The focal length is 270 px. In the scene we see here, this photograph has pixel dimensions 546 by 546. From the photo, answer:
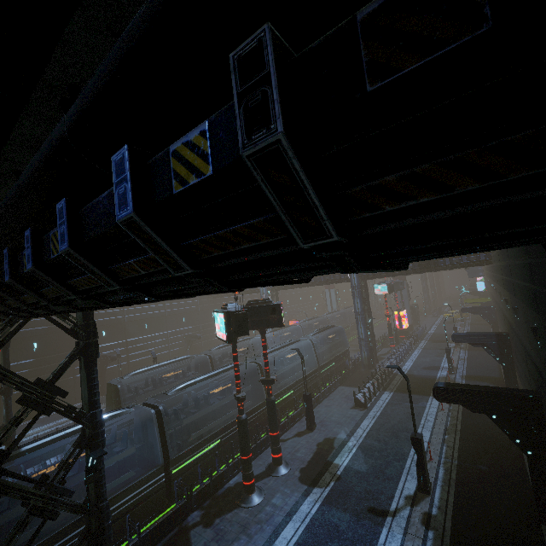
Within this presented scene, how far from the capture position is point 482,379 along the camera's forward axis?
24.6 metres

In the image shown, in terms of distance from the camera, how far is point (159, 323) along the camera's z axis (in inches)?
1585

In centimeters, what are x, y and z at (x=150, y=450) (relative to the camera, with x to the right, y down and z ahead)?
(-632, 914, 1409)

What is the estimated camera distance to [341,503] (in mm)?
12508

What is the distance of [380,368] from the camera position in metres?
30.9

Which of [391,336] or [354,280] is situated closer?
[354,280]

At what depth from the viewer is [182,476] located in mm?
14383

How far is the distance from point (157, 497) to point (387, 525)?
414 inches

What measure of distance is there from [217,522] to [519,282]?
1707 cm

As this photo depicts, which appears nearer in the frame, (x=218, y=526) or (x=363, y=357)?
(x=218, y=526)

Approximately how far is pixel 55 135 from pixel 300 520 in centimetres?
1556

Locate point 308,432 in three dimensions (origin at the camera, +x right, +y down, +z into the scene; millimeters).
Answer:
(2470, 11101, 19047)

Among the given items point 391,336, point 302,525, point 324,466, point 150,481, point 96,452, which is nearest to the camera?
point 96,452

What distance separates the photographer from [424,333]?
1799 inches

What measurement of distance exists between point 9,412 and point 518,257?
28276 mm

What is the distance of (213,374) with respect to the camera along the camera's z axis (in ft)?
59.4

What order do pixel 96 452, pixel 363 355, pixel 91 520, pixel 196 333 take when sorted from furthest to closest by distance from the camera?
1. pixel 196 333
2. pixel 363 355
3. pixel 91 520
4. pixel 96 452

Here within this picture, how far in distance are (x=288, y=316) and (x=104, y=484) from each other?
5841cm

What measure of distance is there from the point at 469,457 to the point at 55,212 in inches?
799

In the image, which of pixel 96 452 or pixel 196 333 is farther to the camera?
pixel 196 333

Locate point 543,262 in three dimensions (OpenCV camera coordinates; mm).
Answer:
(6500, -256, 6551)

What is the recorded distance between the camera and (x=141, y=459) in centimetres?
1494

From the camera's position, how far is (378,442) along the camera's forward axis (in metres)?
16.9
